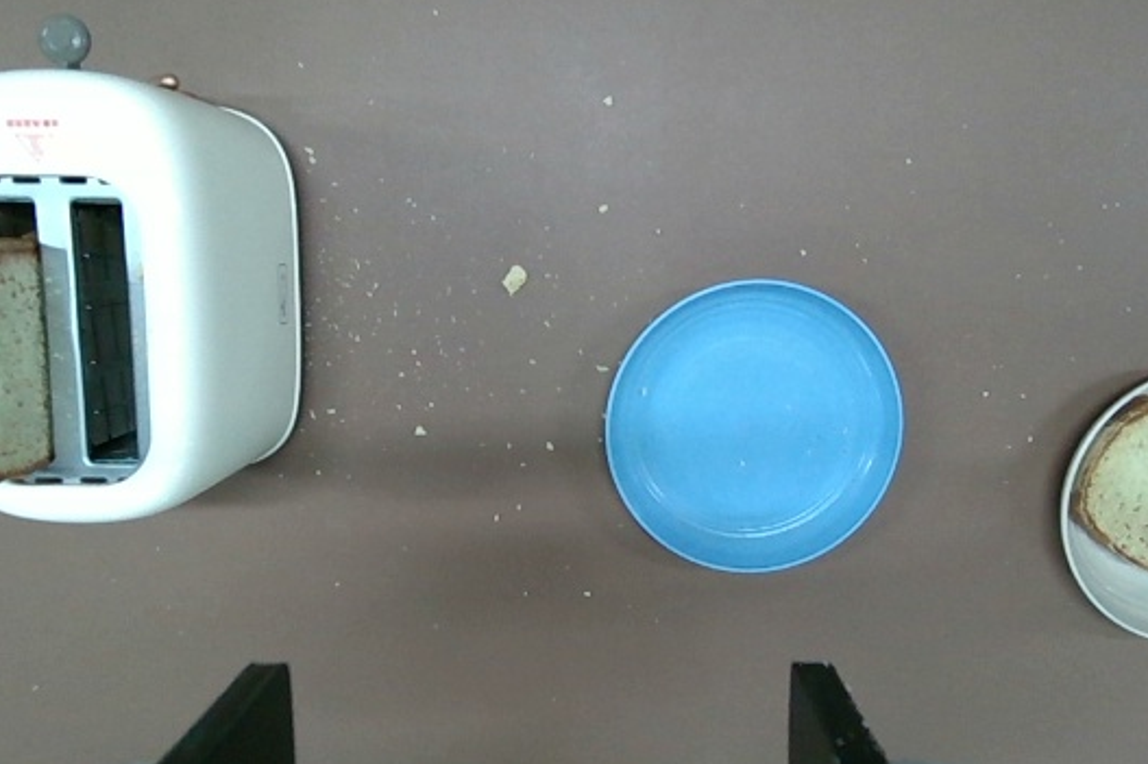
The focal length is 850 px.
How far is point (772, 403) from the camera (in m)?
0.577
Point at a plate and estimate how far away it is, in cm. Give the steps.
Pixel: (752, 419)
Opposite edges: (606, 425), (900, 425)
Size in the image = 900 - 606 = 294 px
Physical size: about 19.8 cm
Distance = focal length * physical size / size in the image = 850 * 19.8 / 294 = 57.2 cm
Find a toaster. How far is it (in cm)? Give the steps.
Pixel: (151, 190)
Opposite edges: (84, 73), (159, 511)
Size in the image = sqrt((159 - 84)^2 + (511 - 73)^2) = 444 px
Physical size: about 21.3 cm
Distance = focal length * physical size / size in the image = 850 * 21.3 / 444 = 40.8 cm
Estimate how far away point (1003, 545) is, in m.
0.601
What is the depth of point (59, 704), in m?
0.600
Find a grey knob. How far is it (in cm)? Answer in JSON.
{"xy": [64, 38], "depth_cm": 40.3}
